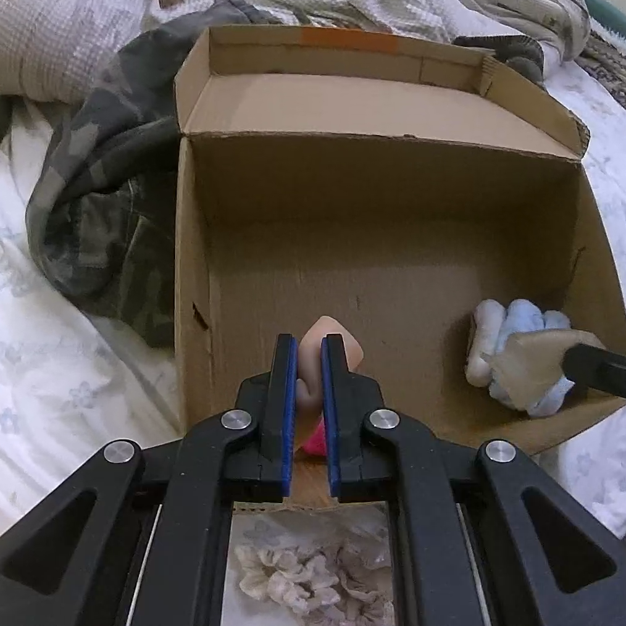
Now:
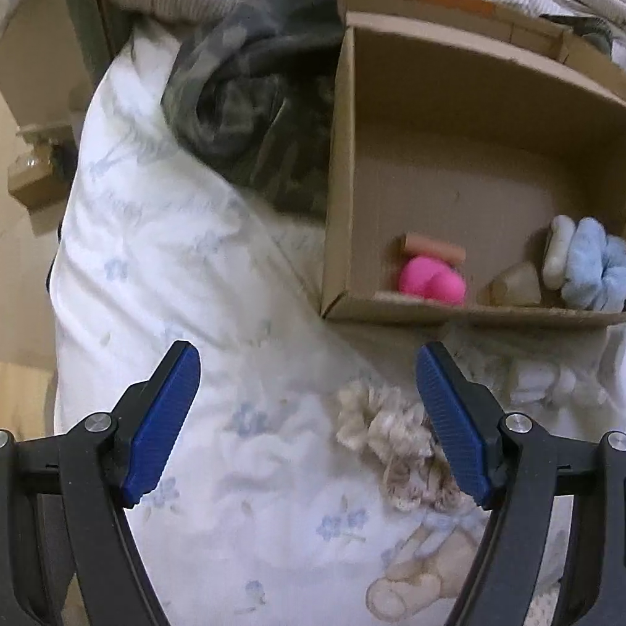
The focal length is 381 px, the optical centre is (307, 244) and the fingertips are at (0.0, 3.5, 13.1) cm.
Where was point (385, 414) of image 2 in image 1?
[279, 576]
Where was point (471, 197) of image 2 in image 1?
[376, 296]
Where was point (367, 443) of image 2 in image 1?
[268, 596]
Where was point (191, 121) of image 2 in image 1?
[42, 258]
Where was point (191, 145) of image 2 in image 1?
[52, 282]
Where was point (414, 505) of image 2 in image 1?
out of view
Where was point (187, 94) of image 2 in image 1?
[35, 226]
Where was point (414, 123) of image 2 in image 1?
[299, 217]
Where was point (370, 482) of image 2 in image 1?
[284, 617]
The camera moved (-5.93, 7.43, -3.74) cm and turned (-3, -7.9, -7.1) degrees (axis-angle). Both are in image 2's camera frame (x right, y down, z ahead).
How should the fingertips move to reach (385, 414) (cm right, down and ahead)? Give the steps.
Match in image 1: (279, 576)
Lens distortion: too large to triangulate
Estimated depth ≈ 19.2 cm
Right of the camera ≈ 4.3 cm
Down from the camera ≈ 9.3 cm
From the fingertips = (right, down, depth) - fingertips = (4.3, 9.3, 19.2) - (0.0, 3.5, 13.1) = (4.3, 5.8, 6.1) cm
Is that point where the fingertips would close? no
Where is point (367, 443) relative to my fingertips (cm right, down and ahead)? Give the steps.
Match in image 1: (268, 596)
Lens distortion: too large to triangulate
Estimated depth ≈ 20.0 cm
Right of the camera ≈ 3.5 cm
Down from the camera ≈ 11.6 cm
From the fingertips = (right, down, depth) - fingertips = (3.5, 11.6, 20.0) - (0.0, 3.5, 13.1) = (3.5, 8.1, 6.9) cm
Is that point where the fingertips would close? no
